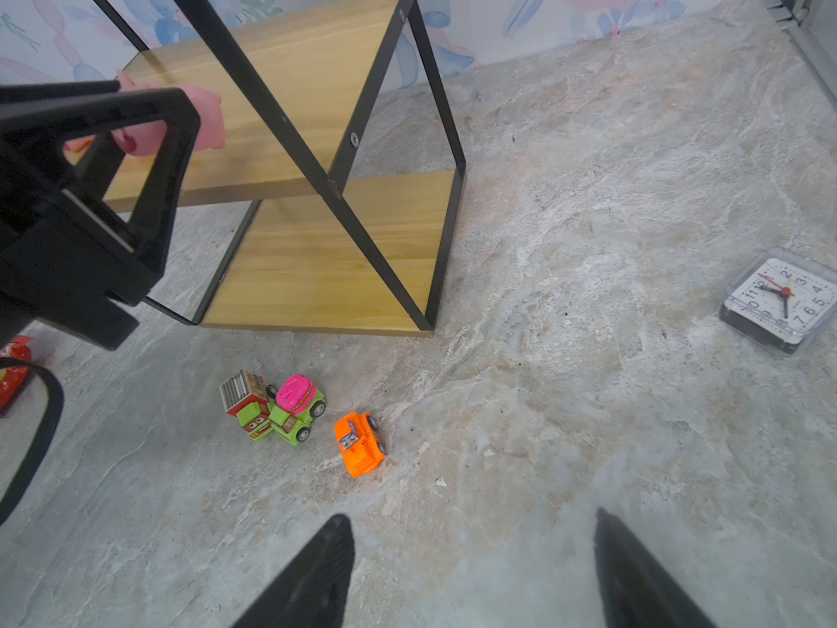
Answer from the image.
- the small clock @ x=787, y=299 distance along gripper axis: 0.171 m
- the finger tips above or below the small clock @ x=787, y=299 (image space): below
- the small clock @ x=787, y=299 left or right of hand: right
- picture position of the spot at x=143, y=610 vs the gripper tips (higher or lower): lower
